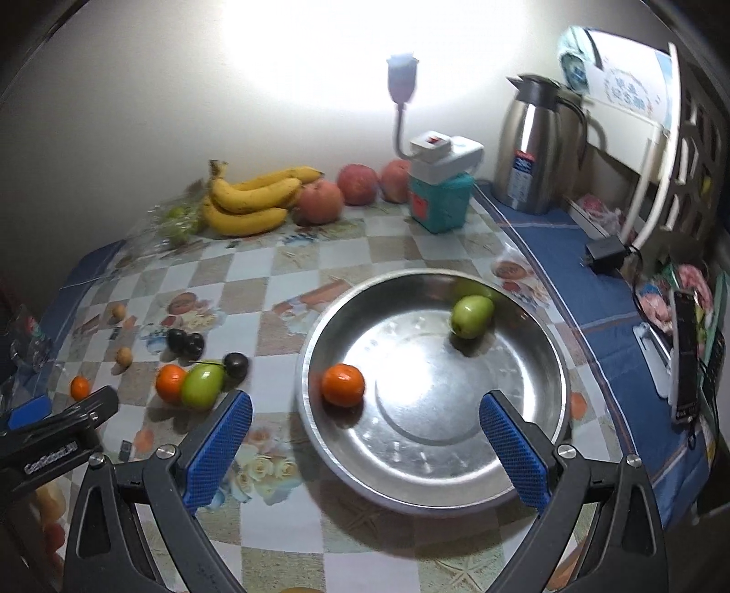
Input: What is the Euclidean distance between the teal lamp box at (440, 201) and the steel bowl at (538, 364) (cm)?
Output: 24.9 centimetres
Input: How much distance separates the camera from the teal lamp box at (440, 201) (cm)?
Output: 35.5 centimetres
Input: How far is the point at (405, 249) from me, looking through this camera (cm)?
Output: 37.0 centimetres
Input: Please compare the point at (480, 285) and the steel bowl at (538, 364) and say which is nearer to the camera.
Output: the steel bowl at (538, 364)
Input: From this vantage point, how far off is the point at (421, 402) (cm)?
Output: 23.1 centimetres
Input: From where this photo was taken, how far away is the point at (267, 327) (cm)?
Output: 29.6 centimetres
Input: From where this photo was taken, how far away is the point at (420, 211) (cm)?
Output: 39.1 centimetres
Input: camera to the point at (412, 318) longer than camera to the point at (290, 392)? Answer yes or no.
Output: yes
